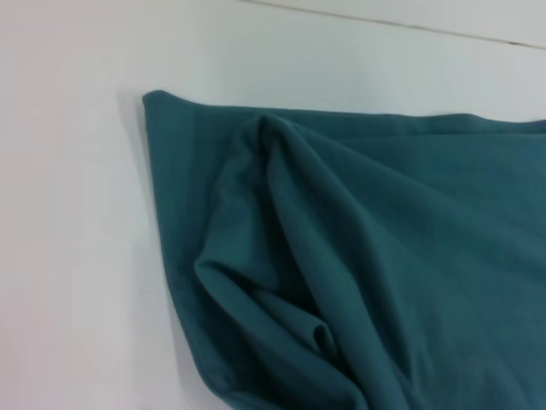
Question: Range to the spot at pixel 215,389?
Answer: Maybe 22.2 centimeters.

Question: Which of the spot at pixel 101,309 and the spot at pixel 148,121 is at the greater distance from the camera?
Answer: I'd go with the spot at pixel 148,121.

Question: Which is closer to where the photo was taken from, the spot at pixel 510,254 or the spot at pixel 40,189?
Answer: That would be the spot at pixel 40,189.

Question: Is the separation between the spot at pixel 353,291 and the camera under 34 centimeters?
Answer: yes

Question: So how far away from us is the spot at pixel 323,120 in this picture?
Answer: 31.7 centimeters or so.

